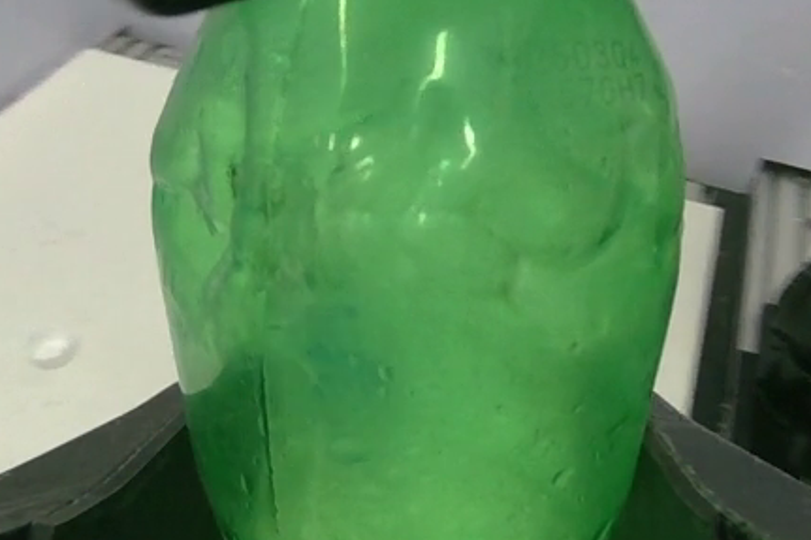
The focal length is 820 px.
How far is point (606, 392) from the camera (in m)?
0.09
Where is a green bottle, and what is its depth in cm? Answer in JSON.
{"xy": [416, 142], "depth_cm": 7.2}
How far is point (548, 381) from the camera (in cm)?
8.4
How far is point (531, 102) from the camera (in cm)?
7.3
